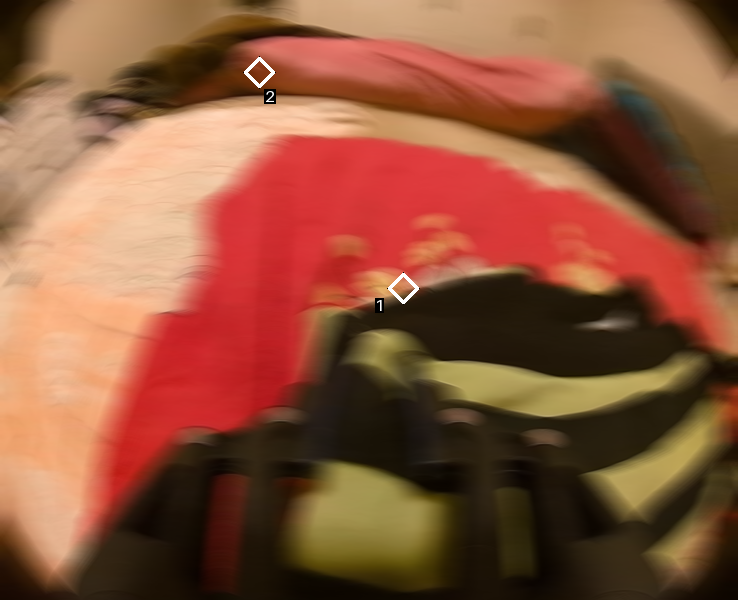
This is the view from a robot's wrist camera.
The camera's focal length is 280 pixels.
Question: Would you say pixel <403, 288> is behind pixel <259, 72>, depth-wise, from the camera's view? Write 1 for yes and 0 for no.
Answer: 0

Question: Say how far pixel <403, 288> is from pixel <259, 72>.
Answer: 74.1 centimetres.

